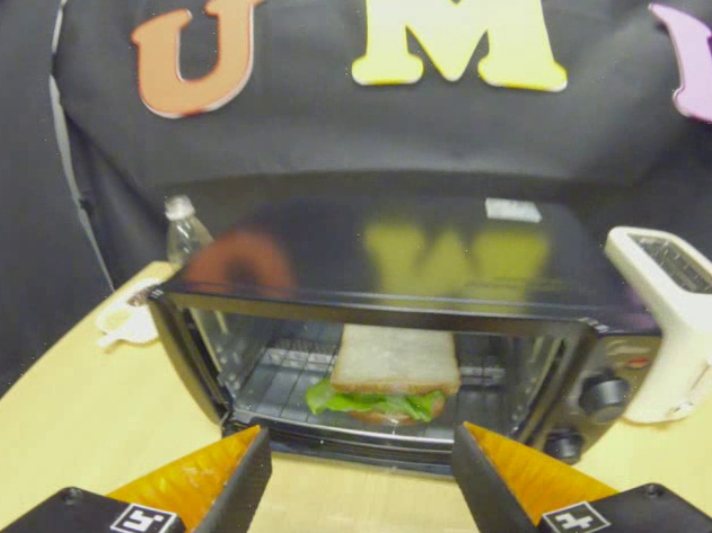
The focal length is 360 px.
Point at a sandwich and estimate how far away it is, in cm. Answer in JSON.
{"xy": [392, 383], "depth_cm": 30.4}
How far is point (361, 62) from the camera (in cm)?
47.5
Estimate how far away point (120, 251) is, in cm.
74.3
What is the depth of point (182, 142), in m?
0.570
